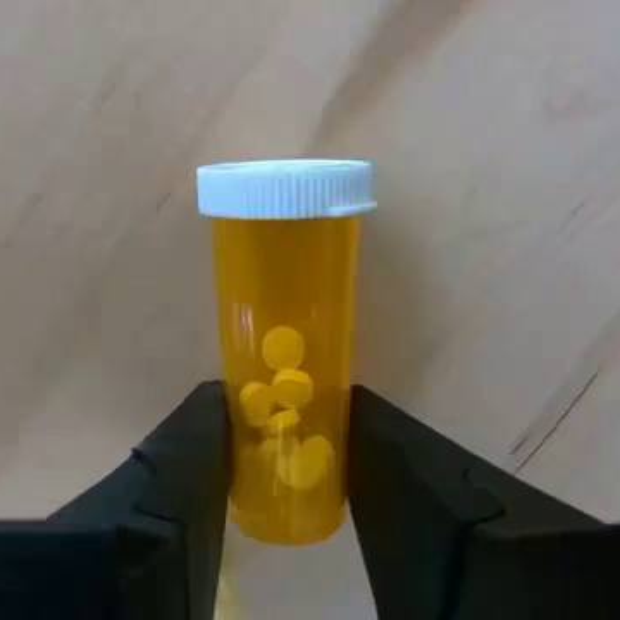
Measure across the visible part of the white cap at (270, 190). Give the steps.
Physical span ~ 2.5 cm
Endpoints: (198, 190), (371, 190)
Span in the image = 371 - 198 = 173 px
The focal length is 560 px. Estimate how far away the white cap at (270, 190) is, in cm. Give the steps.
Distance = focal length * physical span / span in the image = 560 * 2.5 / 173 = 8.1 cm
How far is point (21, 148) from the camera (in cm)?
9.4
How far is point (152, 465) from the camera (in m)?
0.070
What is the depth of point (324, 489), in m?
0.090
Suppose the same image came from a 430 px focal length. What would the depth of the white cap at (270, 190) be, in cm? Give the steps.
Distance = focal length * physical span / span in the image = 430 * 2.5 / 173 = 6.2 cm
